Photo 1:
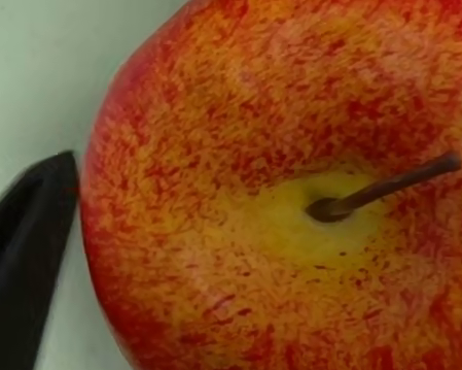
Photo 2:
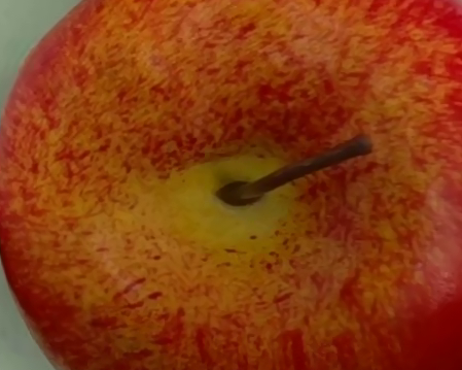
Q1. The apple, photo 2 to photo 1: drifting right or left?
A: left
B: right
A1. B

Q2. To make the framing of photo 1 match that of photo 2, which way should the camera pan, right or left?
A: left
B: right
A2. B

